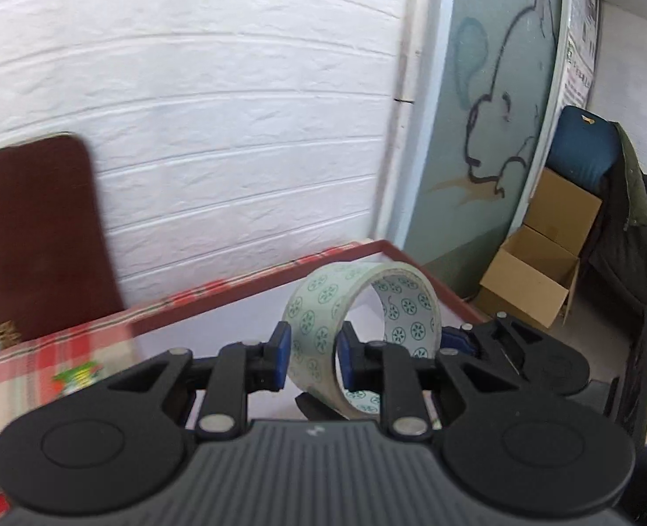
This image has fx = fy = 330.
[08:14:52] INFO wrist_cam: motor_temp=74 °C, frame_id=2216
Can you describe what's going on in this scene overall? A black gripper with blue-tipped fingers is at a roll of tape above a white tray with a reddish-brown rim, on a table with a red plaid cloth. Behind it are a white brick-patterned wall and a frosted panel with a dark line drawing. Cardboard boxes and some dark fabric items sit off to the right.
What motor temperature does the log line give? The log line gives a motor temperature of 74 °C.
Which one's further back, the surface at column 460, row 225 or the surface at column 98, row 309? surface at column 460, row 225
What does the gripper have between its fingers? A roll of pale tape with green print
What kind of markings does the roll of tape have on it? The pale roll is covered in small green round printed markings.
